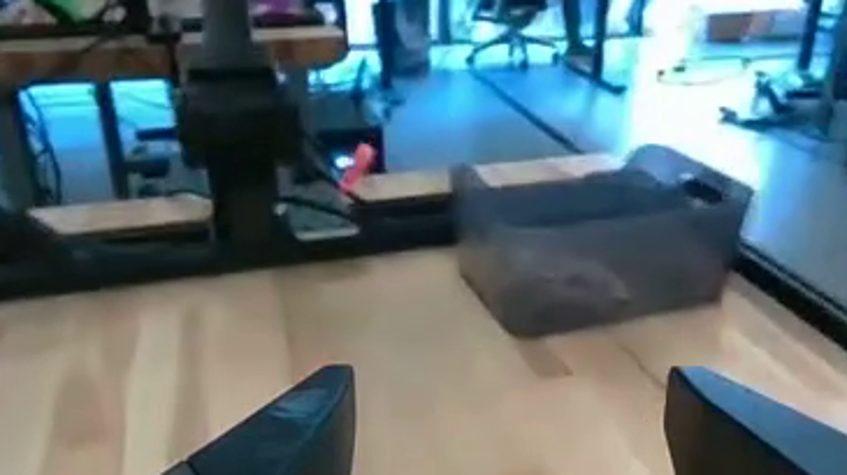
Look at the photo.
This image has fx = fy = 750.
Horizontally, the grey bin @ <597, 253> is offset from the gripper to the right.
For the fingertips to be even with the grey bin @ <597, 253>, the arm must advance 36.9 cm.
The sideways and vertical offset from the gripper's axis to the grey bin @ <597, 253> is 7.8 cm right and 9.8 cm down.
